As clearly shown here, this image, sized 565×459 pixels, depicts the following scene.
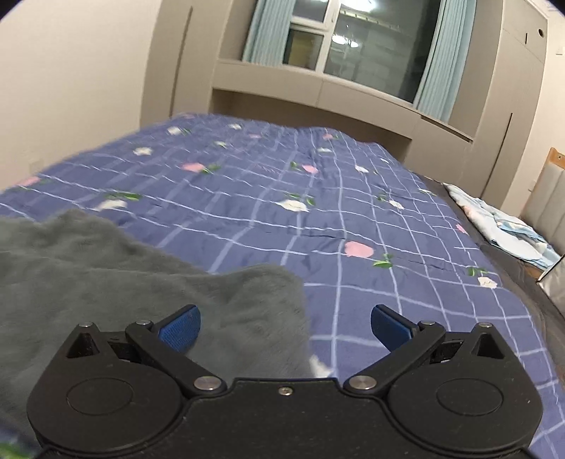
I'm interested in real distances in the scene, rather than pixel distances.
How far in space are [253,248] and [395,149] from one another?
1646 mm

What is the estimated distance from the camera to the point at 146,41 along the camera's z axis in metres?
1.185

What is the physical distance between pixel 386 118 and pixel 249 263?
1.554 meters

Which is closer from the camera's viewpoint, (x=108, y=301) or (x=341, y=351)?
(x=108, y=301)

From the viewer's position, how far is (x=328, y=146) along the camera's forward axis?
0.896 m

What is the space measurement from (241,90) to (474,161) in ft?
5.467

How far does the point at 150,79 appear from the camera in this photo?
54.59 inches

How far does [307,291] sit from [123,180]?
35.1cm

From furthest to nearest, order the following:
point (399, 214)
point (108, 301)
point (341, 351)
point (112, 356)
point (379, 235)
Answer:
1. point (399, 214)
2. point (379, 235)
3. point (341, 351)
4. point (108, 301)
5. point (112, 356)

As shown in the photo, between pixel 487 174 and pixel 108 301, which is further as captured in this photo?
pixel 487 174

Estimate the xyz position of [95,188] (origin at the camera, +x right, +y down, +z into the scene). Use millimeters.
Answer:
(-306, -87, 336)

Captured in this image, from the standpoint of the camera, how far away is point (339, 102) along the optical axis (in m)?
1.428

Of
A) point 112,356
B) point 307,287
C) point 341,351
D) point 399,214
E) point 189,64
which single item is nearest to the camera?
point 112,356

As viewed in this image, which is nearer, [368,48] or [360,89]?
[360,89]

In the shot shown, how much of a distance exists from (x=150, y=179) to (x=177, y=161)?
109mm

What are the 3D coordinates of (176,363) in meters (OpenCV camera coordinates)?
(-0.031, 0.033, 0.063)

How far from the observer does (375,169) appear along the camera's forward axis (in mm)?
768

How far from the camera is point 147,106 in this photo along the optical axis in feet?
4.887

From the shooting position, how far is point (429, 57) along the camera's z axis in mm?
1498

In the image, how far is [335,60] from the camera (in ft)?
6.067

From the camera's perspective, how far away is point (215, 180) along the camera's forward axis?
17.55 inches

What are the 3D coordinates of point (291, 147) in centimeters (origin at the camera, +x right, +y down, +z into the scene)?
(1.5, -30.3, 79.9)

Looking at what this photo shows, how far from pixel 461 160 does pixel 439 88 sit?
67.2 cm
